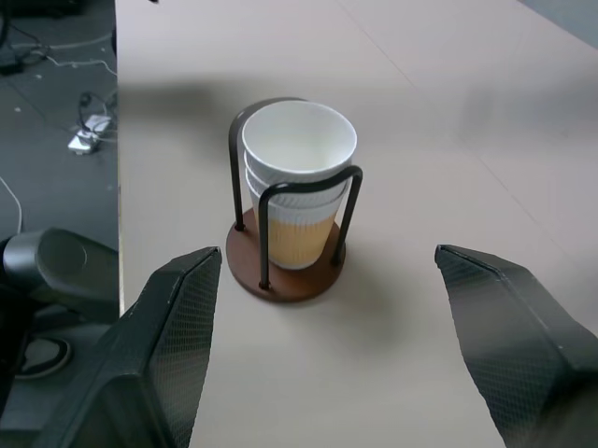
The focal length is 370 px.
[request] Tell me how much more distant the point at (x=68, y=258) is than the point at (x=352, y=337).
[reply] 7.1 in
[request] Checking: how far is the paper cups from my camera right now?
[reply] 10.1 in
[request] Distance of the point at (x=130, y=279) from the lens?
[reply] 11.7 in
